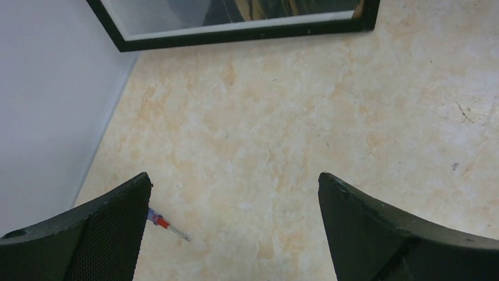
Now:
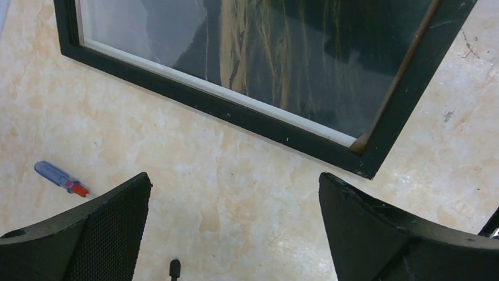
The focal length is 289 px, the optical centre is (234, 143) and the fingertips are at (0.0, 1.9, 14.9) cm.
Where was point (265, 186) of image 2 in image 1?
[311, 221]
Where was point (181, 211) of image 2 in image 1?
[242, 241]
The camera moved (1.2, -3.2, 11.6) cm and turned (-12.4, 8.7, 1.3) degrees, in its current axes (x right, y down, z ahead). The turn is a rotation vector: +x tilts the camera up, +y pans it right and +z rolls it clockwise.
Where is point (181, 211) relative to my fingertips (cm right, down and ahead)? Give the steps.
In image 1: (242, 241)
Lens distortion: small
Corrected for the turn = (242, 241) rotated by (12.4, -8.7, -1.3) degrees = (200, 176)
Disparity in y = 176 - 211 = -35 px
Pixels from centre = 176 - 143 = 33 px
Depth = (focal length * move down - pixels from centre * move ahead) / disparity = (289 * (-3.2) - 33 * 11.6) / (-35) = (-924.8 - 382.8) / (-35) = -1307.6 / (-35) = 37.4 cm
Right of the camera ~ -7.0 cm
Down from the camera ~ 8.9 cm
From the fingertips = (right, down, depth) - fingertips = (-7.0, 8.9, 37.4) - (0.0, 1.9, 14.9) = (-7.0, 7.0, 22.5) cm
If I closed now, would that point be between the fingertips? no
